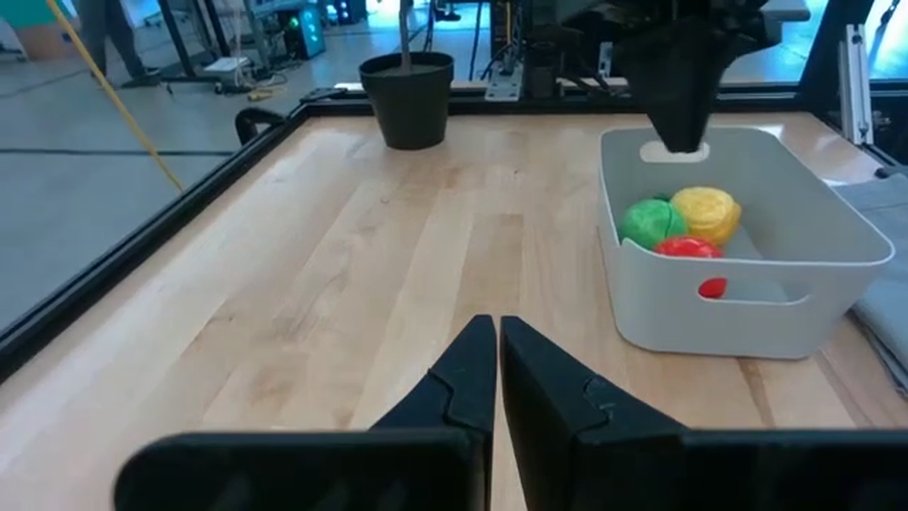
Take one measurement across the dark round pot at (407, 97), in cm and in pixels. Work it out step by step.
True size ≈ 9.5 cm
Edge pixels: (371, 101), (447, 101)
Size in pixels = 447 − 371 = 76 px
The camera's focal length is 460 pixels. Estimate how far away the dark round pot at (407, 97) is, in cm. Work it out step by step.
Depth = focal length × true size / size in pixels = 460 × 9.5 / 76 = 57.5 cm
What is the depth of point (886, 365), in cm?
27.9
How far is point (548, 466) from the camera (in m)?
0.071
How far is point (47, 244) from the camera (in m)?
2.118
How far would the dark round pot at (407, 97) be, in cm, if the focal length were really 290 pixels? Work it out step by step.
Depth = focal length × true size / size in pixels = 290 × 9.5 / 76 = 36.2 cm
